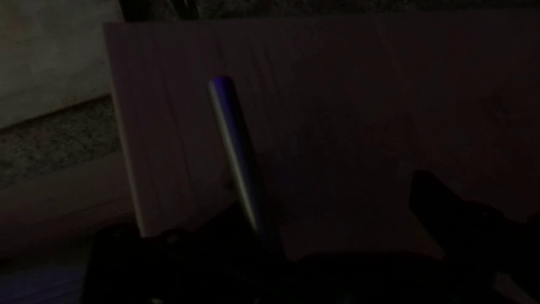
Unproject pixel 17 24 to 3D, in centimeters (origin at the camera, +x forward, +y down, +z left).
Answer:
(63.0, -26.0, 51.5)

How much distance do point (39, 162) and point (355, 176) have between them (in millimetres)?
695

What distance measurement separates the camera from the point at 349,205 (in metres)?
0.183

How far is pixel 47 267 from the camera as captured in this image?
1.238 ft

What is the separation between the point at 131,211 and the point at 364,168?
23.9cm

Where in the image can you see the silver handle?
(236,139)

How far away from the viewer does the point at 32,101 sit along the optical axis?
61.3cm

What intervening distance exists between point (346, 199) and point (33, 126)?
0.710 meters

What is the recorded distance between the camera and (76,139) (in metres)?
0.630

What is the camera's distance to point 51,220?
32.3cm

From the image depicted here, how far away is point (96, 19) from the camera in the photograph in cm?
62.2

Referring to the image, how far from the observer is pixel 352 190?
0.612 feet

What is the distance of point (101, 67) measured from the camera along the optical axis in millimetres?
602

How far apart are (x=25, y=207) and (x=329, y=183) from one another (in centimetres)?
33.1

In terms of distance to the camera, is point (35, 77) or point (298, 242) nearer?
point (298, 242)

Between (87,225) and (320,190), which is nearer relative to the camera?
(320,190)

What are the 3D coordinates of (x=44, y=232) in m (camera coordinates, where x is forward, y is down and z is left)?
(0.326, 0.084, 0.238)

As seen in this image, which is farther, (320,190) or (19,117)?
(19,117)
